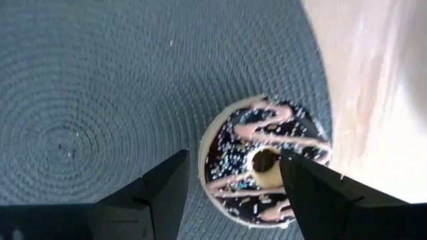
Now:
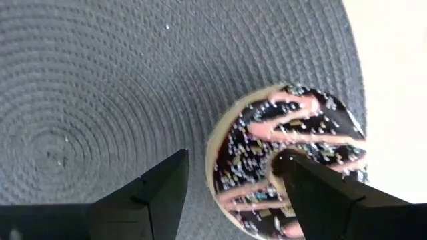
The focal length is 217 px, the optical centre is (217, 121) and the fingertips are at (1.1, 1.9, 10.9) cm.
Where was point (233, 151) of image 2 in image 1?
[221, 148]
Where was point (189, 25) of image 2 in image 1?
[188, 43]
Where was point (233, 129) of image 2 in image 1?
[222, 130]
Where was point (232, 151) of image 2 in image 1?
[220, 148]
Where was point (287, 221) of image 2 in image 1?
[264, 208]
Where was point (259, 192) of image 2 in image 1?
[241, 182]
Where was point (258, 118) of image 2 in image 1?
[243, 122]
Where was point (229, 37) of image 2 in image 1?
[221, 53]
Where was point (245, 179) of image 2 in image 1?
[230, 171]
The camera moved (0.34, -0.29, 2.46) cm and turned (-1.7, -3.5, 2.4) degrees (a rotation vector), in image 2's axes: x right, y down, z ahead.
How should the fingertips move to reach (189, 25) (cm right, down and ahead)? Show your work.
Same point in image 1: (188, 43)
Lens distortion: small
Without the rotation = (188, 43) rotated by (1.7, 3.5, -2.4) degrees = (198, 37)
Disparity in y = 37 - 25 = 12 px
Pixels from centre = 37 - 121 = -84 px
Depth = (focal length × move down - pixels from centre × move ahead) / disparity = (217 × (-0.29) - (-84) × 2.46) / 12 = (-62.93 - (-206.64)) / 12 = 143.71 / 12 = 12.0 cm
Right of the camera = (x - centre x) × depth / focal length = (189 - 217) × 12.0 / 217 = -1.5 cm
Down from the camera = (y - centre y) × depth / focal length = (25 - 121) × 12.0 / 217 = -5.3 cm
From the fingertips = (right, down, depth) - fingertips = (-1.5, -5.3, 12.0) - (1.1, 1.9, 10.9) = (-2.6, -7.2, 1.1) cm
Between the fingers? no
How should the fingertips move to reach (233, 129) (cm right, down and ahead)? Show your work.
Same point in image 1: (222, 130)
Lens distortion: small
Without the rotation = (222, 130) rotated by (1.7, 3.5, -2.4) degrees = (236, 123)
Disparity in y = 123 - 129 = -6 px, too small to triangulate
Depth ≈ 9.8 cm
Right of the camera = (x - centre x) × depth / focal length = (233 - 217) × 9.8 / 217 = 0.7 cm
Down from the camera = (y - centre y) × depth / focal length = (129 - 121) × 9.8 / 217 = 0.4 cm
From the fingertips = (right, down, depth) - fingertips = (0.7, 0.4, 9.8) - (1.1, 1.9, 10.9) = (-0.4, -1.5, -1.1) cm
Between the fingers? maybe
